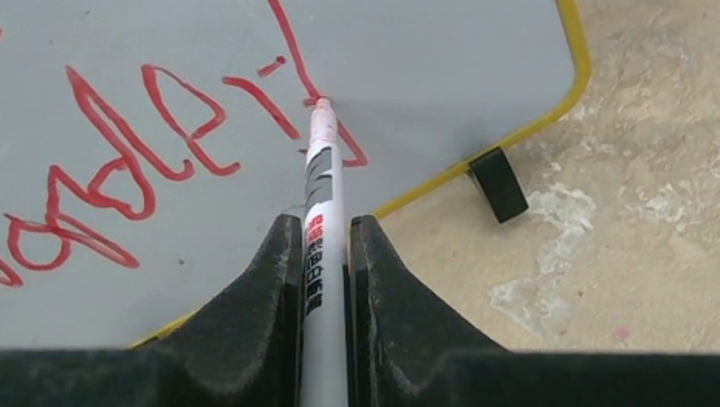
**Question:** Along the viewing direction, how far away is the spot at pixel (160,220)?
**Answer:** 22.6 cm

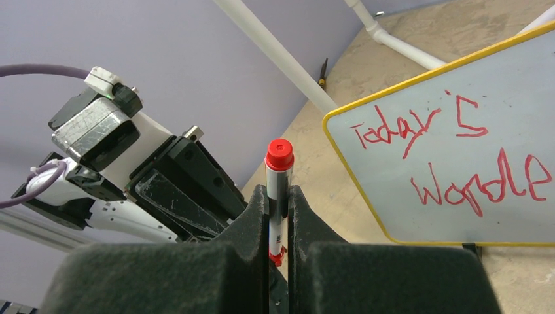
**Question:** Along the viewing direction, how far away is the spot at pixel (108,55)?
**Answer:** 64.3 cm

